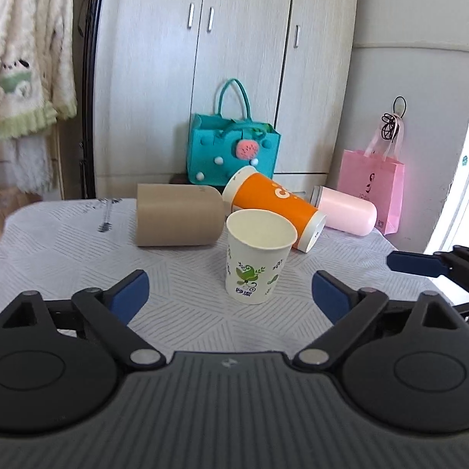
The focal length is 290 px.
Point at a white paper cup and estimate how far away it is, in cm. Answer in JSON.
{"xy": [261, 237], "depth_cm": 27.1}
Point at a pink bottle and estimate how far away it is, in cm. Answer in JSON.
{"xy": [353, 214], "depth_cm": 42.9}
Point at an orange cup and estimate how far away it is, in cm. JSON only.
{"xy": [248, 189], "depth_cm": 39.2}
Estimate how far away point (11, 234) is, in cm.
30.6
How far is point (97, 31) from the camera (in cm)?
75.6
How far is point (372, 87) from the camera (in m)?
1.041
